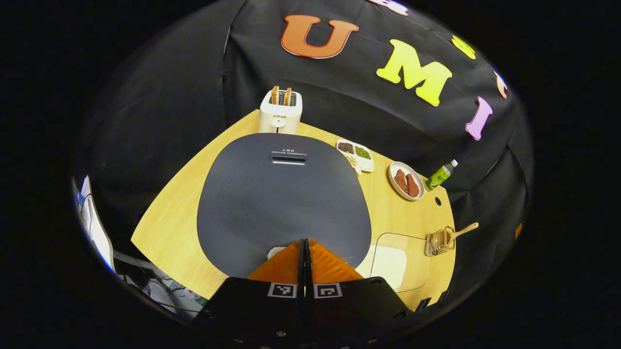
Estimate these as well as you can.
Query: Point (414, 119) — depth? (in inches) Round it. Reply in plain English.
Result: The depth is 22 in.
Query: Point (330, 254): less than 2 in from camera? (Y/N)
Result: N
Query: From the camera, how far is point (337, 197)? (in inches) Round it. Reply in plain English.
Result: I'd say 7 in.
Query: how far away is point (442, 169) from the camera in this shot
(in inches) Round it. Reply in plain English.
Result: Somewhere near 18 in.
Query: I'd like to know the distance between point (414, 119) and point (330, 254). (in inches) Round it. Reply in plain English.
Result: The distance is about 29 in.
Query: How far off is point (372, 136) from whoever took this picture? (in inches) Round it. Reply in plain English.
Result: That's 27 in.
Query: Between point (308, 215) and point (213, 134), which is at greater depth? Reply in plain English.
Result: Point (213, 134) lies farther out.
